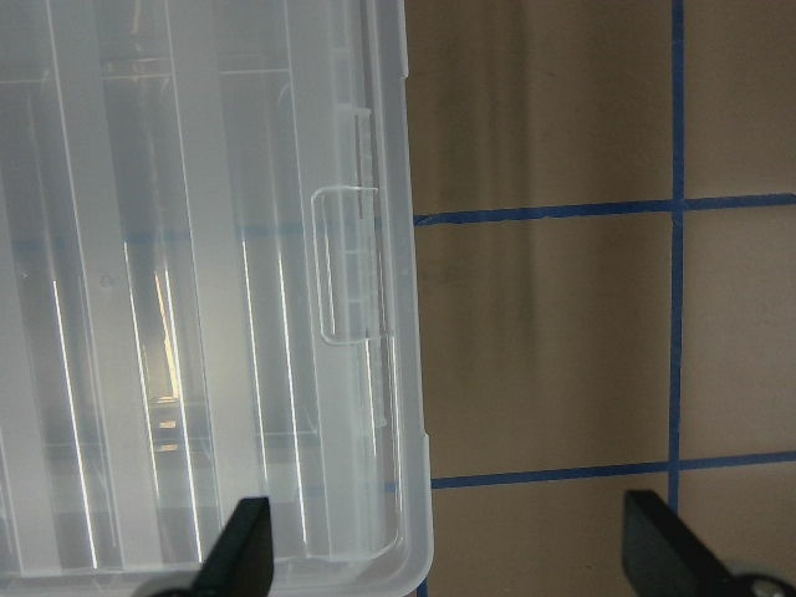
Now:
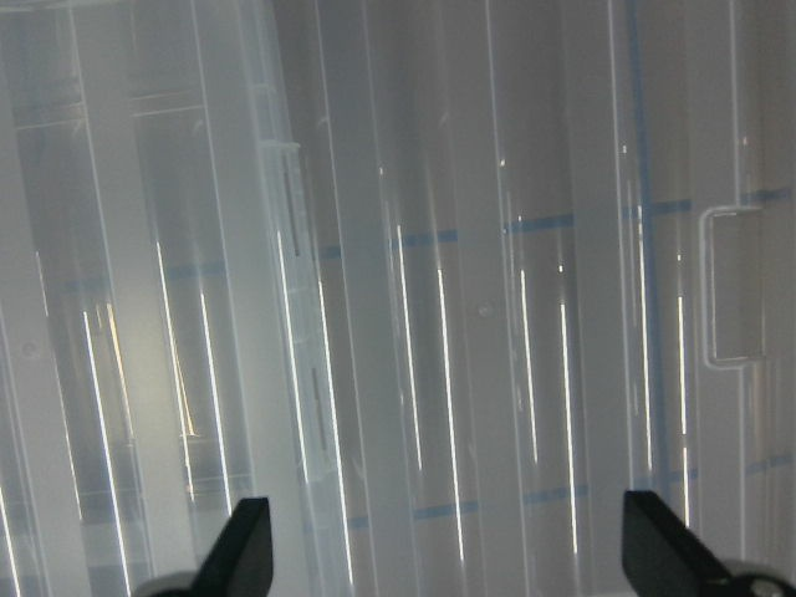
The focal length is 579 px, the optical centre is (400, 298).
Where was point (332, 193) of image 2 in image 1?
[403, 159]
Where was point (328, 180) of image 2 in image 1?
[401, 147]
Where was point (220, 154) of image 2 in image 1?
[299, 115]
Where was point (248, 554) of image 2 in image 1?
on the gripper
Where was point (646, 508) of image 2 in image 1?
on the gripper
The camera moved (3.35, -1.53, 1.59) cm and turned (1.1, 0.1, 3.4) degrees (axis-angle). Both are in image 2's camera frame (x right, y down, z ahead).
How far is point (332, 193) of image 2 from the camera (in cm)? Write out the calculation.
Same point in image 1: (403, 159)
Lens distortion: small
Without the rotation = (403, 159) rotated by (-1.1, -0.1, -3.4) degrees = (394, 171)
Disparity in x = 394 − 332 = 62 px
Pixels from centre = 394 − 400 = -6 px
Depth = (focal length × move right − pixels from centre × move ahead) / disparity = (579 × 3.35 − (-6) × 1.59) / 62 = (1939.65 − (-9.54)) / 62 = 1949.19 / 62 = 31.4 cm
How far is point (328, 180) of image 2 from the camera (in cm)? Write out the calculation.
Same point in image 1: (401, 147)
Lens distortion: small
Without the rotation = (401, 147) rotated by (-1.1, -0.1, -3.4) degrees = (391, 159)
Disparity in x = 391 − 328 = 63 px
Pixels from centre = 391 − 400 = -9 px
Depth = (focal length × move right − pixels from centre × move ahead) / disparity = (579 × 3.35 − (-9) × 1.59) / 63 = (1939.65 − (-14.31)) / 63 = 1953.96 / 63 = 31.0 cm
